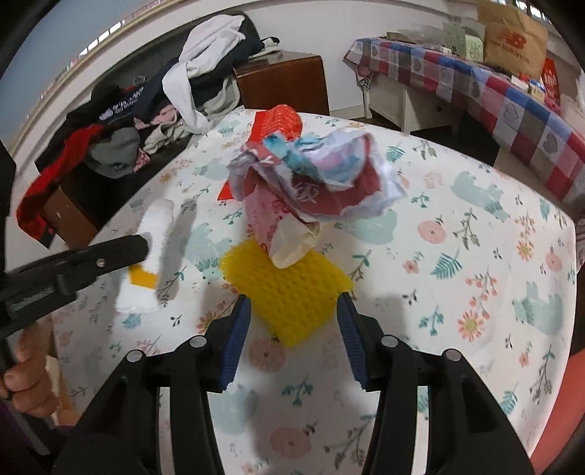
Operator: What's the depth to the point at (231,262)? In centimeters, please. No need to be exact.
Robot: 15 cm
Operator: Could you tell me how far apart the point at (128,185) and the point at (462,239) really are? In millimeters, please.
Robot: 758 mm
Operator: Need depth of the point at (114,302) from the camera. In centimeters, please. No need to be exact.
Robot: 16 cm
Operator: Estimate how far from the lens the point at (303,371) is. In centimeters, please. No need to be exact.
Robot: 11 cm
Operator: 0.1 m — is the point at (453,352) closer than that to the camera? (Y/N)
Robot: Y
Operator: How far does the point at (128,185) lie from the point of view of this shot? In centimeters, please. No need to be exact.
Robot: 53 cm
